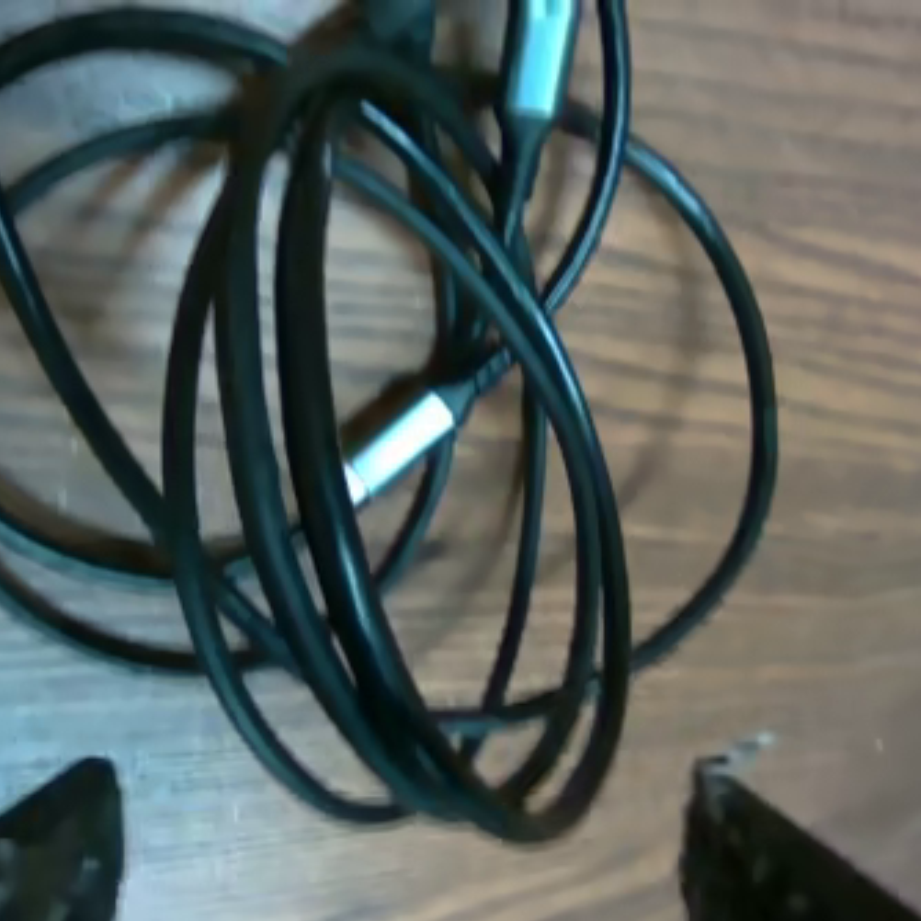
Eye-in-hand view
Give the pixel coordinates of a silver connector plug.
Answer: 409,437
